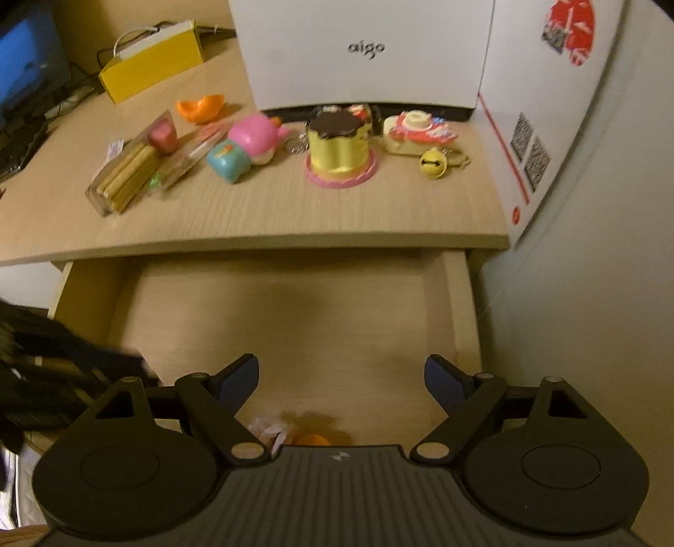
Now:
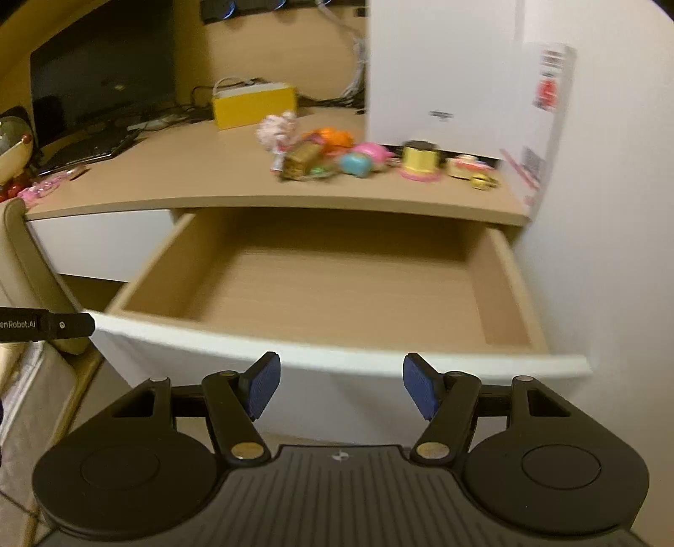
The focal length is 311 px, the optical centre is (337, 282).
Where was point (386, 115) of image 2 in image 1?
[276, 65]
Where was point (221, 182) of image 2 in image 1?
[84, 220]
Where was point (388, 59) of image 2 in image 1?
out of view
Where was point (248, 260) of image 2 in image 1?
[149, 288]
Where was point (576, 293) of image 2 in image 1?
hidden
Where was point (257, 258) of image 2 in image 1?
[157, 285]
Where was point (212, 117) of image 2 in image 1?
hidden
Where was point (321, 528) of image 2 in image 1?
on the gripper
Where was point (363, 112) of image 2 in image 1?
hidden
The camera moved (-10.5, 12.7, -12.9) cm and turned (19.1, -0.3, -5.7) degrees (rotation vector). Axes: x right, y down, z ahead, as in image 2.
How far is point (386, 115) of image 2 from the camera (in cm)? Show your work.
Same point in image 1: (276, 65)
Lens distortion: too large to triangulate
Depth by eye ≈ 38.8 cm
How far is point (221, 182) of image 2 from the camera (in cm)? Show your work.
Same point in image 1: (84, 220)
Lens distortion: too large to triangulate
Depth by eye ≈ 38.4 cm
